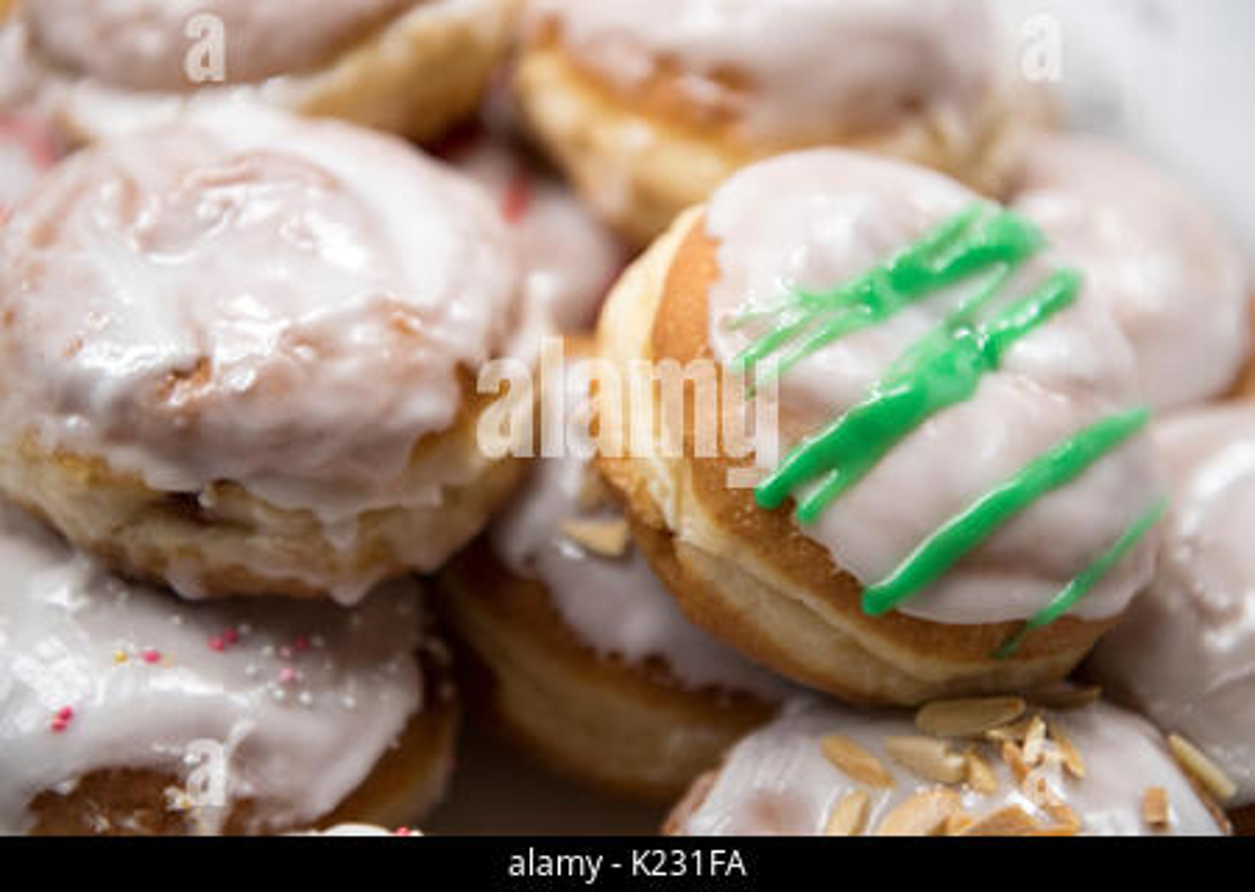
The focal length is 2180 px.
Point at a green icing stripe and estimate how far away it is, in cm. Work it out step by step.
Location: (910, 397)
Edges: (768, 508), (1075, 274)
Apparent span = √((1075 - 768)² + (508 - 274)²) = 386 px
Real span ≈ 5.3 cm
Depth = focal length · real span / apparent span = 2180 · 5.3 / 386 = 29.9 cm
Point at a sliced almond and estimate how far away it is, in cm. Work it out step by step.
Location: (969, 714)
Edges: (916, 723), (1027, 706)
Apparent span = √((1027 - 916)² + (723 - 706)²) = 112 px
Real span ≈ 1.6 cm
Depth = focal length · real span / apparent span = 2180 · 1.6 / 112 = 31.1 cm
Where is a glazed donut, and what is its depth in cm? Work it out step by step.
Location: (879, 430)
Edges: (673, 229), (1097, 636)
Apparent span = √((1097 - 673)² + (636 - 229)²) = 588 px
Real span ≈ 8.2 cm
Depth = focal length · real span / apparent span = 2180 · 8.2 / 588 = 30.4 cm
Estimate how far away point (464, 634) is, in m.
0.352
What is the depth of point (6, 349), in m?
0.302
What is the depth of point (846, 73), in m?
0.349
